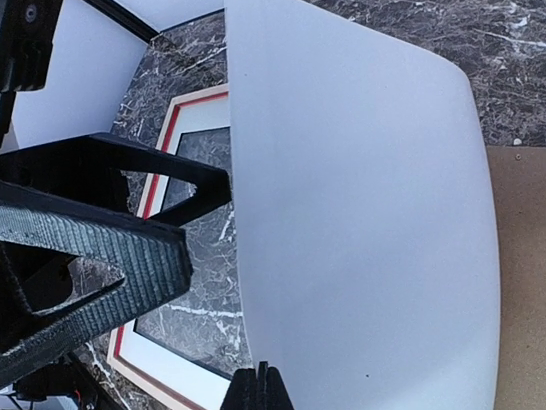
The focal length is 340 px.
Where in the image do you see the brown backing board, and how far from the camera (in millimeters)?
[544,298], 206 millimeters

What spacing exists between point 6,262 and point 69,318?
0.030m

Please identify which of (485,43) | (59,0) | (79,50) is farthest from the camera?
(79,50)

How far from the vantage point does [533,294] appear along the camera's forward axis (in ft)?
0.694

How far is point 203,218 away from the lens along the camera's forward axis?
0.435m

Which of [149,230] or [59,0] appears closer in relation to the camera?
[149,230]

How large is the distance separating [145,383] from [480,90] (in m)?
0.515

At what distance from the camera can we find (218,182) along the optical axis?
0.496 feet

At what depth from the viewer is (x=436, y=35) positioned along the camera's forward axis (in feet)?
1.064

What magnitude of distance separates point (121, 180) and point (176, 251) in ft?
0.344

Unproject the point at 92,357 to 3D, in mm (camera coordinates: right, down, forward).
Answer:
(-308, 263, 492)

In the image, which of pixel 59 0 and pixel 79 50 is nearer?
pixel 59 0

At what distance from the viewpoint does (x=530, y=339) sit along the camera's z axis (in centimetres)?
20.2

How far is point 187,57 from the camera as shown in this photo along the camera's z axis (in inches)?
23.11

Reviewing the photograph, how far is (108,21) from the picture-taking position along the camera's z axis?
26.33 inches

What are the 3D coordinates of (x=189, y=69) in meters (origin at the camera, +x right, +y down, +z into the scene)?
(-0.147, -0.242, 0.566)

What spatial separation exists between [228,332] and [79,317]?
309 mm

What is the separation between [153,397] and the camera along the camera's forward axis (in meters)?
0.395
